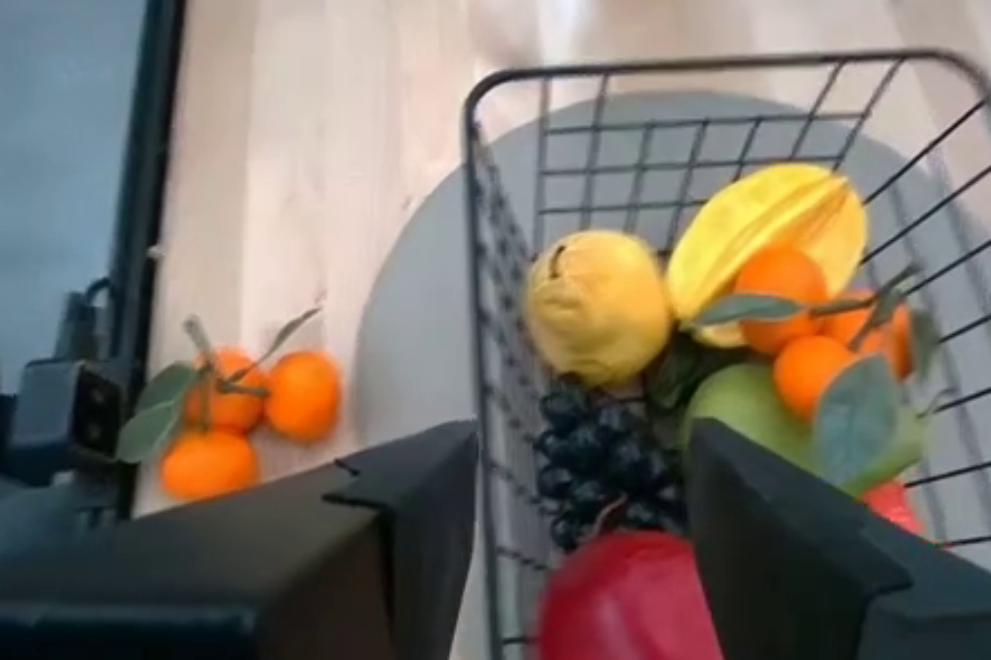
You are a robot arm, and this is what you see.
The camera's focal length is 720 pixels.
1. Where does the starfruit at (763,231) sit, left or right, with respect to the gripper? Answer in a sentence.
From the hand's current position, the starfruit at (763,231) is to the right.
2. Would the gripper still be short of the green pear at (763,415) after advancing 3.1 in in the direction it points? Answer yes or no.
yes
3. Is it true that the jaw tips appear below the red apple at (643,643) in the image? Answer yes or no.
No.
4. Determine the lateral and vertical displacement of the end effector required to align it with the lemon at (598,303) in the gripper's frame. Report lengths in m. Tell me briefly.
You'd move 0.034 m to the right and 0.037 m down.
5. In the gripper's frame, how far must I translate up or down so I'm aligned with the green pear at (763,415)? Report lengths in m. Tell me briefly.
You'd move 0.073 m down.
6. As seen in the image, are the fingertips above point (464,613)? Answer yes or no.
Yes.
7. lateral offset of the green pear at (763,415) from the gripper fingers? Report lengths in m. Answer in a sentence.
The arm's lateral step to align the jaws with the green pear at (763,415) is 0.098 m to the right.
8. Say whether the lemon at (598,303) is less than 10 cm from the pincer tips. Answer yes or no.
no
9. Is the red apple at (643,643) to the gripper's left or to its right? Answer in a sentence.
The side of the gripper that the red apple at (643,643) is on is the right.
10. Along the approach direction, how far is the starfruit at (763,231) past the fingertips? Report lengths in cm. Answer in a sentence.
The fingertips would draw even with the starfruit at (763,231) after a forward move of 21.6 cm.
